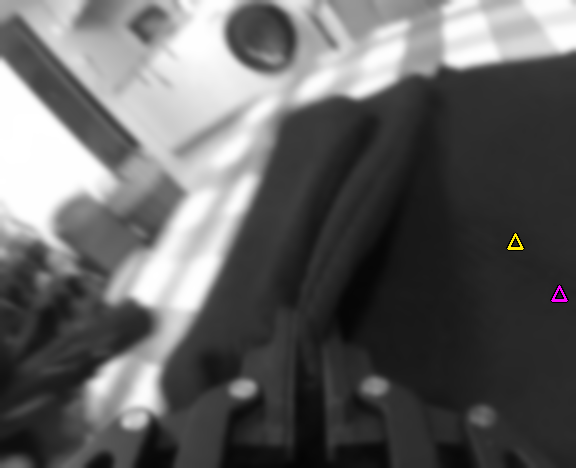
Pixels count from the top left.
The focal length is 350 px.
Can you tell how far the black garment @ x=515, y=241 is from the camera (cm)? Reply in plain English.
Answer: The distance from the camera to the black garment @ x=515, y=241 is 14 centimeters.
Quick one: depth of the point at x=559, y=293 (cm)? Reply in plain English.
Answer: Measured from the camera, the point at x=559, y=293 is 11 centimeters away.
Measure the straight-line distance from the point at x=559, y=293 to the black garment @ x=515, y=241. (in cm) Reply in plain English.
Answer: The point at x=559, y=293 and the black garment @ x=515, y=241 are 4 centimeters apart.
